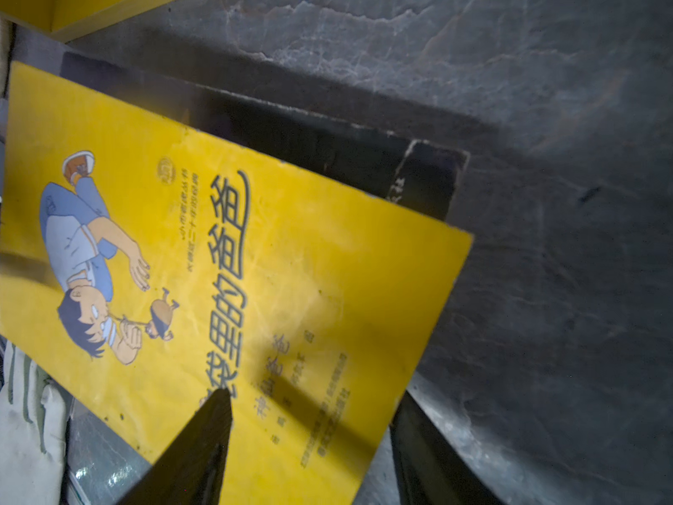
Q1. Gripper-to-yellow book near (199, 269) alignment offset, please. I need it in cm.
A1. Move 4.0 centimetres to the left and 3.1 centimetres up to align with the yellow book near (199, 269).

Q2. How far forward until the jaws are level with the yellow book near (199, 269), in cm?
A2. 3.1 centimetres along the approach axis.

